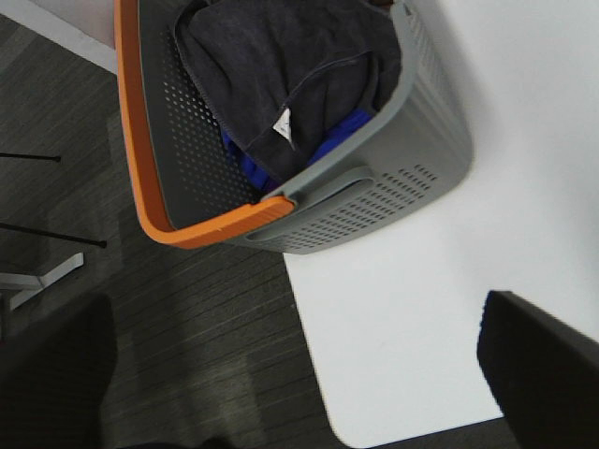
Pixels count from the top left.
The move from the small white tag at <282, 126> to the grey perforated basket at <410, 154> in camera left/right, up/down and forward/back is 97 mm right, 37 mm down and 97 mm back.
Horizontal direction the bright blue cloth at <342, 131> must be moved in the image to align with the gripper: left.
